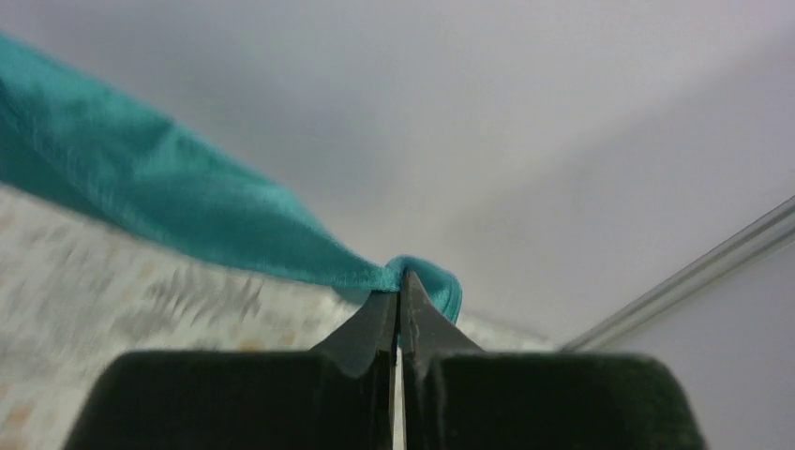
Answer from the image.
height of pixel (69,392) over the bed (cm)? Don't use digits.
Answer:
zero centimetres
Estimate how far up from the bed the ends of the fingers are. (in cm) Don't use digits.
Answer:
forty-six centimetres
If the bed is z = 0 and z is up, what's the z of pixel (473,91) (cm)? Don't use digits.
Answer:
thirty-nine centimetres
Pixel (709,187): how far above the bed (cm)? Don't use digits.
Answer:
thirty-nine centimetres
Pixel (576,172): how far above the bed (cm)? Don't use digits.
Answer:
thirty-four centimetres
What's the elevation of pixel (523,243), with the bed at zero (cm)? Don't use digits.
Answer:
twenty centimetres
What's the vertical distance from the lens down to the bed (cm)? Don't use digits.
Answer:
fifty-seven centimetres
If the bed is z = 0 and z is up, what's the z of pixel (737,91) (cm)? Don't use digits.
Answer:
forty-nine centimetres
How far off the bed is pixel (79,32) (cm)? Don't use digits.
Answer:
twenty-seven centimetres
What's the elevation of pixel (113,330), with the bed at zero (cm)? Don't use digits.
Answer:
zero centimetres
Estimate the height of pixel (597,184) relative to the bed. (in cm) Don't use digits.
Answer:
thirty-four centimetres
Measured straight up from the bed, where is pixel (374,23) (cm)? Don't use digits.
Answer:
forty-one centimetres
